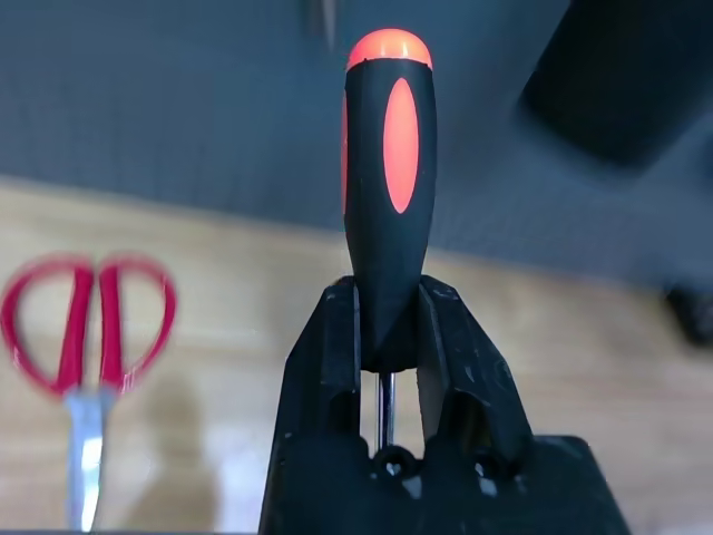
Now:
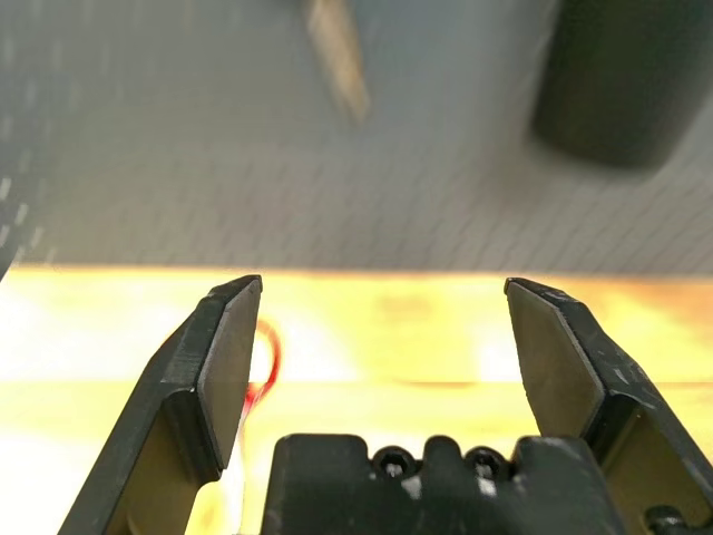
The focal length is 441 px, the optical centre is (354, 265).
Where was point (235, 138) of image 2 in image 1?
[146, 42]
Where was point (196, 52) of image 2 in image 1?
out of view
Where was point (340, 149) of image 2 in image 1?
[277, 89]
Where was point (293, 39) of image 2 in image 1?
out of view
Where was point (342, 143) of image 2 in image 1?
[282, 82]
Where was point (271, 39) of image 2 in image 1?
out of view
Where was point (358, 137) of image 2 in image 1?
[302, 80]
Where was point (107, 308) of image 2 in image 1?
out of view
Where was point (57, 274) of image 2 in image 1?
out of view
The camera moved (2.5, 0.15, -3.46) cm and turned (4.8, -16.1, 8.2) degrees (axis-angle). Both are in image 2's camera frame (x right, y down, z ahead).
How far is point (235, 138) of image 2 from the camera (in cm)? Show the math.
Same point in image 1: (146, 42)
Lens distortion: small
Without the rotation = (146, 42) rotated by (-4.8, 16.1, -8.2) degrees = (264, 124)
Disparity in x = 264 - 235 = 29 px
Pixels from centre = 264 - 354 = -90 px
Depth = (focal length * move right - pixels from centre * move ahead) / disparity = (441 * 2.5 - (-90) * (-3.46)) / 29 = (1102.5 - 311.4) / 29 = 791.1 / 29 = 27.3 cm
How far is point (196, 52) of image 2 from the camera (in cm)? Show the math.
Same point in image 1: out of view, so can't triangulate
Depth ≈ 23.5 cm
